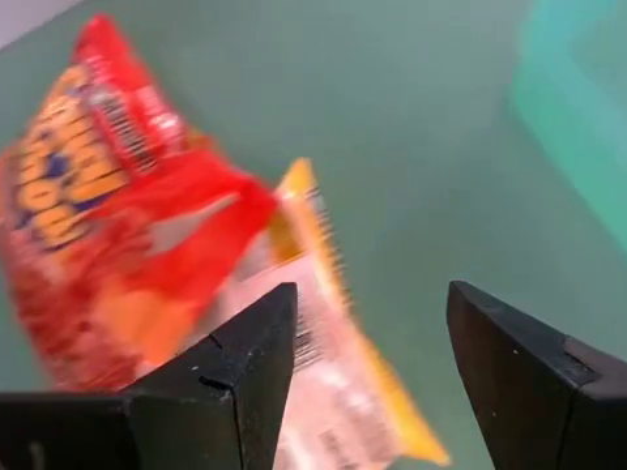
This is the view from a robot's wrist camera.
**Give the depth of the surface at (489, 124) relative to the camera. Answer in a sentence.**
The scene depth at the surface at (489, 124) is 0.196 m.

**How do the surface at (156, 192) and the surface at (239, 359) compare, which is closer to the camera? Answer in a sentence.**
From the camera's viewpoint, the closer of the surface at (156, 192) and the surface at (239, 359) is the surface at (239, 359).

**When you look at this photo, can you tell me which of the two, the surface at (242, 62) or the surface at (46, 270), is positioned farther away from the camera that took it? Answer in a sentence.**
In this photo, of the surface at (242, 62) and the surface at (46, 270), the more distant one is the surface at (242, 62).

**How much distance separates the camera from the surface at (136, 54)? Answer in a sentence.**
From the look of it, the surface at (136, 54) is 0.235 m from the camera.

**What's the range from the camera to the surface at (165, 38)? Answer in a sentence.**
Measured from the camera, the surface at (165, 38) is 0.233 m away.

